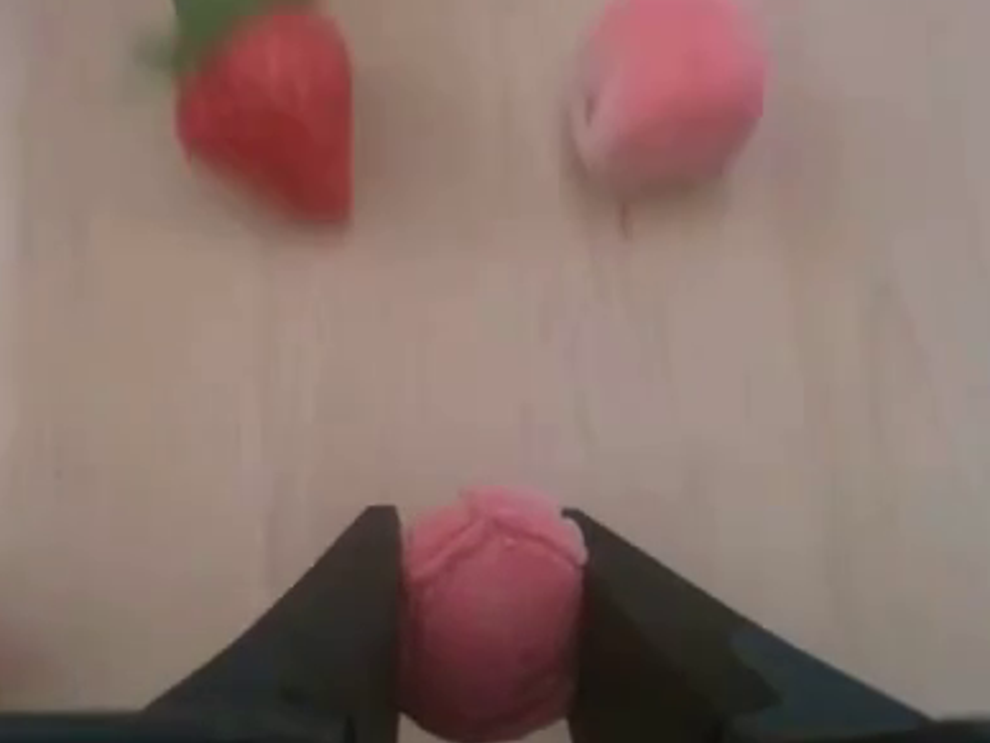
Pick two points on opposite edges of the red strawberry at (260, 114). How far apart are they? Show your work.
True span ≈ 2.9 cm
Edge pixels: (177, 114), (350, 114)
Span in the image = 350 − 177 = 173 px
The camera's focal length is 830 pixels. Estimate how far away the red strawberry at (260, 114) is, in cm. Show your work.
Distance from the camera = focal length × true span ÷ span in the image = 830 × 2.9 ÷ 173 = 13.9 cm
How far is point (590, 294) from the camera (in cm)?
14.5
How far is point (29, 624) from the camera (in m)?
0.141
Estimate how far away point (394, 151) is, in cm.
15.3
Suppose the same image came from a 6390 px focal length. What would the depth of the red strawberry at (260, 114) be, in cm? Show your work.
Distance from the camera = focal length × true span ÷ span in the image = 6390 × 2.9 ÷ 173 = 107.1 cm
